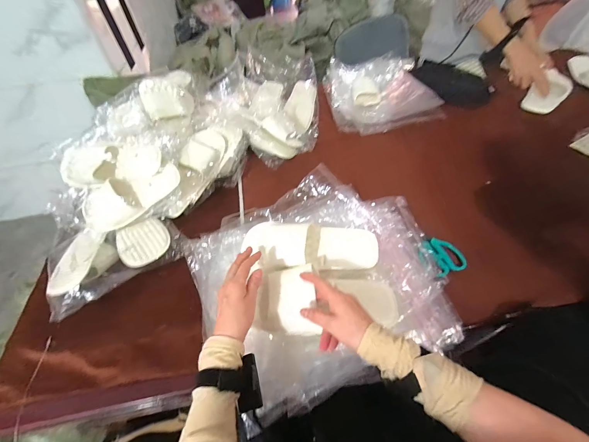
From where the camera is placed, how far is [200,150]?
683 millimetres

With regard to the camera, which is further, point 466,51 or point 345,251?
point 466,51

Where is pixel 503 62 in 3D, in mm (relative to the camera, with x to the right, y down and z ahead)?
(699, -530, 895)

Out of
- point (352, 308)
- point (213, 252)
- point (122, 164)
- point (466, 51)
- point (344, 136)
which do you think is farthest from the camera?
point (466, 51)

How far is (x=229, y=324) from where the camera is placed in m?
0.373

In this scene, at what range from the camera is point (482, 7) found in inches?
33.54

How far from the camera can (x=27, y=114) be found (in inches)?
57.42

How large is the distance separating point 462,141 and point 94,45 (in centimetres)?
147.8

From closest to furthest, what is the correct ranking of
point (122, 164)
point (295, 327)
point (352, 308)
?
1. point (352, 308)
2. point (295, 327)
3. point (122, 164)

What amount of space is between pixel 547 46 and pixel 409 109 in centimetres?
118.7

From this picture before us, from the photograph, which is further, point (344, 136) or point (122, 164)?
point (344, 136)

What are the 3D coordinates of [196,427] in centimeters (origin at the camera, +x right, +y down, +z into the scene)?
(-10.8, 22.9, 29.6)

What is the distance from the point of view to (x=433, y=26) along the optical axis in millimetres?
1053

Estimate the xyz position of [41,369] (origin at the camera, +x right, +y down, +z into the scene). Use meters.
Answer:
(-0.441, 0.258, 0.465)

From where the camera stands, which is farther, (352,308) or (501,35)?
(501,35)

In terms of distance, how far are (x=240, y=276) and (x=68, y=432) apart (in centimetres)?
65.5

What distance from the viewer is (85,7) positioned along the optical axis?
106.4 cm

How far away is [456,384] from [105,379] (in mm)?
523

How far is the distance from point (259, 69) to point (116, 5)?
3.267 feet

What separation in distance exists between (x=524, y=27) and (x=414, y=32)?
4.895ft

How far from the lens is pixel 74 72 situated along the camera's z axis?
1194 millimetres

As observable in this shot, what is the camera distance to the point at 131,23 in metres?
1.446

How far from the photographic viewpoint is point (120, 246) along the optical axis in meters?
0.568
